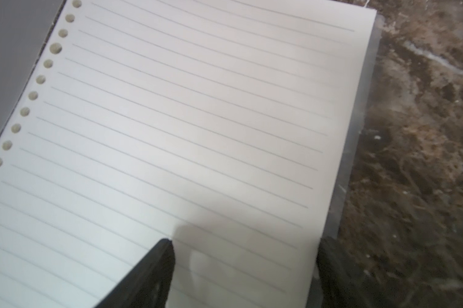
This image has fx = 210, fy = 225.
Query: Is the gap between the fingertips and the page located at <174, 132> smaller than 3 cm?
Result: No.
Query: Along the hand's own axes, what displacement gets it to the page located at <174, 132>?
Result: 3.8 cm to the left / 3.9 cm up / 3.4 cm forward.
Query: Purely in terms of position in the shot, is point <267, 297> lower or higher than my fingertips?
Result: Lower.
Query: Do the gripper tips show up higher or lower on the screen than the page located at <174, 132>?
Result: Lower.
